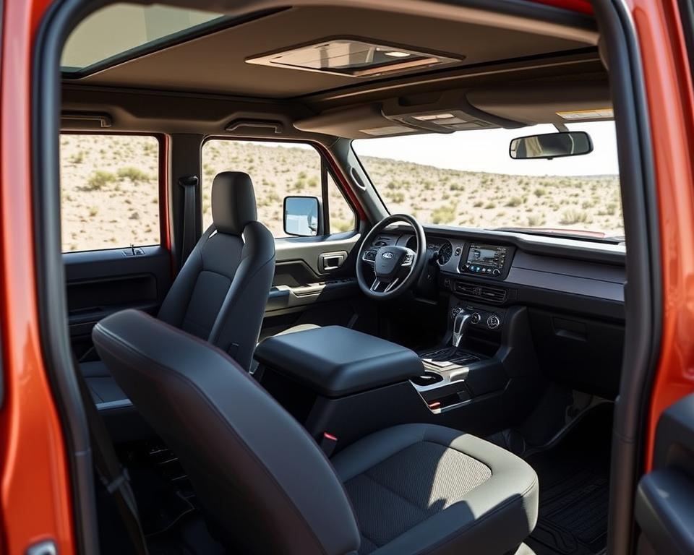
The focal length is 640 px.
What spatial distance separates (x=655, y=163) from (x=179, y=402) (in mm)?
1064

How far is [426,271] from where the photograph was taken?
4184mm

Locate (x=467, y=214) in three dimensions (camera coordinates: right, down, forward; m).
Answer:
(4.30, -2.23, 22.98)

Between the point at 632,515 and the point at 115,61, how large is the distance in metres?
2.87

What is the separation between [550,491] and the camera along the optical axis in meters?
3.15

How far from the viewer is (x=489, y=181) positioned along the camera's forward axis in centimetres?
2788

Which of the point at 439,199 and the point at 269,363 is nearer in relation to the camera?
the point at 269,363

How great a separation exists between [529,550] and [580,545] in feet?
1.69

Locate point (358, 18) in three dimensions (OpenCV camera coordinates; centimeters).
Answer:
(4, -95, 237)

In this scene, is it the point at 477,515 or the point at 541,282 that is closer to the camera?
the point at 477,515

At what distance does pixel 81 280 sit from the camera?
3740 mm

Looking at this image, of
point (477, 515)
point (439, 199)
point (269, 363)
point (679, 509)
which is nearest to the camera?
point (679, 509)

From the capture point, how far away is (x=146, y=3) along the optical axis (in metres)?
1.09

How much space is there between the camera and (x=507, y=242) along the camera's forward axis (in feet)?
12.3

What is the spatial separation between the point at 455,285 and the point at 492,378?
27.0 inches

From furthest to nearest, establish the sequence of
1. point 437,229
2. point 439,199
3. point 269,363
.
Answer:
point 439,199 → point 437,229 → point 269,363

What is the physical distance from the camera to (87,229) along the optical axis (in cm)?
1590

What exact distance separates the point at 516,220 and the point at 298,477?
65.3 ft

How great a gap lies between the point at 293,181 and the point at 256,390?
74.5ft

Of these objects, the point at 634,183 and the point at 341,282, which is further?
the point at 341,282

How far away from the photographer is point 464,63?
10.4ft

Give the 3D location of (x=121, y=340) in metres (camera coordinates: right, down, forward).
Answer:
(-0.51, 0.14, 1.45)

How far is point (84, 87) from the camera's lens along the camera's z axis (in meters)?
3.60
